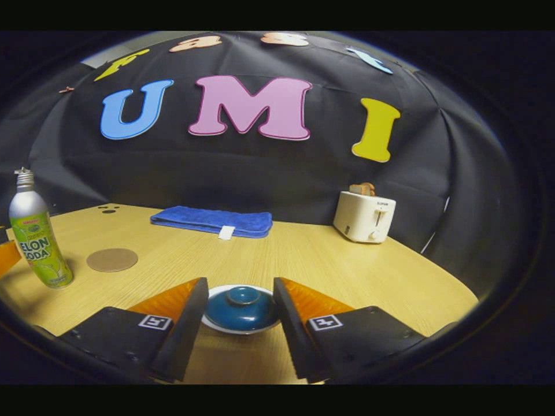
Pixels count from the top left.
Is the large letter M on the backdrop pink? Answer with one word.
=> Yes
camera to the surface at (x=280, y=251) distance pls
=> I'd say 0.366m.
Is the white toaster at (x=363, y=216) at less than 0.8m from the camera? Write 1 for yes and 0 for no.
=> 1
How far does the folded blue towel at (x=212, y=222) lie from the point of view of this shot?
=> 0.449m.
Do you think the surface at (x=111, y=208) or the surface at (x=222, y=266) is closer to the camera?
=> Closer: the surface at (x=222, y=266)
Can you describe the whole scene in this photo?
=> A gripper with black and orange fingers reaches over a light wooden table towards a dark blue lidded dish. Also on the table are a green and silver bottle, a round brown coaster, a folded blue cloth and a small white toaster. Behind it hangs a black cloth decorated with large colourful letters.
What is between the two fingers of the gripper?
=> A round, dark blue lidded dish is between the gripper's fingers.
